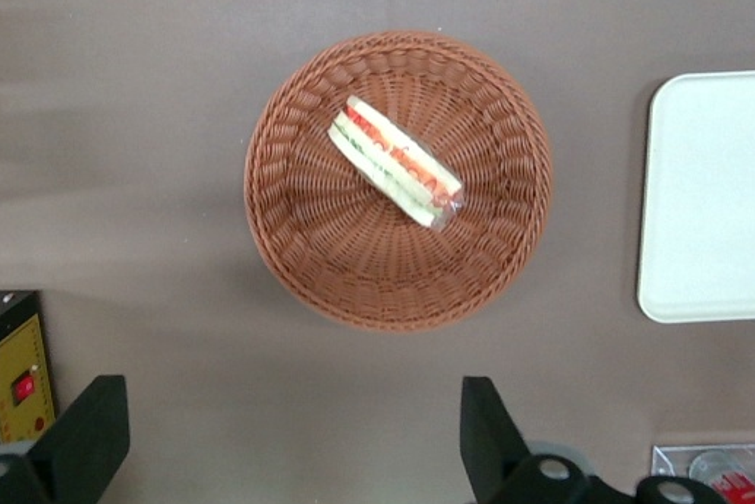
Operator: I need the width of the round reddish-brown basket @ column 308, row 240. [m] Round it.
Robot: 0.29 metres
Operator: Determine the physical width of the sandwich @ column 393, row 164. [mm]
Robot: 54 millimetres
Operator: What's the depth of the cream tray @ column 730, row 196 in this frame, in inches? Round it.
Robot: 23 inches
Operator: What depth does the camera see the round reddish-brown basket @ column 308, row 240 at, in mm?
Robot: 598 millimetres
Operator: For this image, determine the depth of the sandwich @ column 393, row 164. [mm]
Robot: 498 millimetres
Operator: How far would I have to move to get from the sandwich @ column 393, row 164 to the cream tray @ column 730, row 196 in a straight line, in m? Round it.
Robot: 0.38 metres
